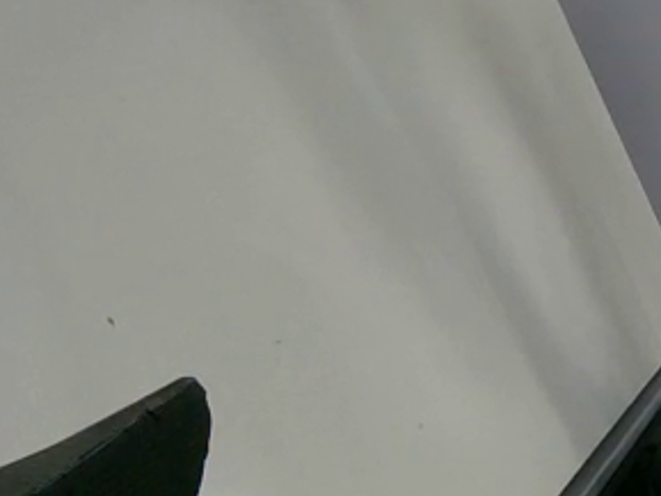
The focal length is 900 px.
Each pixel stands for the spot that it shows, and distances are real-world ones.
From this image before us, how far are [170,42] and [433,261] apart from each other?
0.192 m

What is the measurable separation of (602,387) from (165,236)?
1.183ft

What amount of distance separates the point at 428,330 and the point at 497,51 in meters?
0.272

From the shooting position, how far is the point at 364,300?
0.476 meters

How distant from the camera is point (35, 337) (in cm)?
34.4

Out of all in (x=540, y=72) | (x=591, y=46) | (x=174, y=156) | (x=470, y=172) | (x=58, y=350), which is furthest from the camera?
(x=591, y=46)

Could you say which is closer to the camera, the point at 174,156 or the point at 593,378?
the point at 174,156

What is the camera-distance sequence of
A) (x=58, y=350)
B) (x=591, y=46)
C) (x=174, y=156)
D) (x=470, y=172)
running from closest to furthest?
(x=58, y=350)
(x=174, y=156)
(x=470, y=172)
(x=591, y=46)

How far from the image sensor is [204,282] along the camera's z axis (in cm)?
40.7

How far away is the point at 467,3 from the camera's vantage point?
2.195 feet

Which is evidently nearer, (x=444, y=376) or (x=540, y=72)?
(x=444, y=376)

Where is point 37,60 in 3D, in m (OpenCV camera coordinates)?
(-0.117, -0.076, 0.388)

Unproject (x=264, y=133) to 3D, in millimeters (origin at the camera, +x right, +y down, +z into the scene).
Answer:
(-32, -57, 465)

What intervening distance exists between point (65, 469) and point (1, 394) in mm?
237

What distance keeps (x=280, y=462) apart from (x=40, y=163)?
0.159m

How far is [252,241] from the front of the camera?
43.5 cm

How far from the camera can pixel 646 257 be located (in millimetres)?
749

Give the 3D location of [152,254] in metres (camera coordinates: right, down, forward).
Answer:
(-0.073, 0.003, 0.392)

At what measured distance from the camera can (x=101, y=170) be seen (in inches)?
15.36

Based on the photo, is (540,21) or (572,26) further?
(572,26)

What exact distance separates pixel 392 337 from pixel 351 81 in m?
0.155

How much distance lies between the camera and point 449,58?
62.2 cm

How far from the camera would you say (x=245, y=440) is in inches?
15.42
